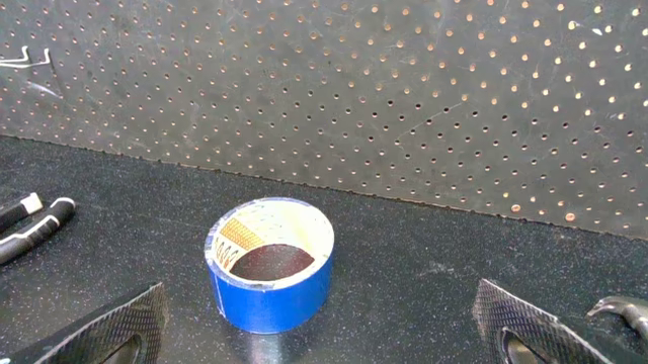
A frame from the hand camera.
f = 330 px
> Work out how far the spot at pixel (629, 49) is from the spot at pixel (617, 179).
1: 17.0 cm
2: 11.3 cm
2: 11.3 cm
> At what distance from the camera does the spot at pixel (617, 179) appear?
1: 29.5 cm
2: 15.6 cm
1: 29.5 cm
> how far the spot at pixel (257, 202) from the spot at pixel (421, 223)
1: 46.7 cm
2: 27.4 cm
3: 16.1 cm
3: 16.1 cm
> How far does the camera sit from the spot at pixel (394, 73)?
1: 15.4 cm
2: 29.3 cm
2: 29.3 cm
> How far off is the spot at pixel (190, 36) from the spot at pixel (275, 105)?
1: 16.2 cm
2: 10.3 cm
2: 10.3 cm
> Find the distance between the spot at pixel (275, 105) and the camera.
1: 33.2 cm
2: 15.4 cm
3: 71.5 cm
1: 33.2 cm
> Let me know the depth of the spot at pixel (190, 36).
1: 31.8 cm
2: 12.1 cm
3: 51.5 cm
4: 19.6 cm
1: 31.8 cm
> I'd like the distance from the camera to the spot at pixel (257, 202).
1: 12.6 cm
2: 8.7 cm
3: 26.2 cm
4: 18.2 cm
3: 26.2 cm
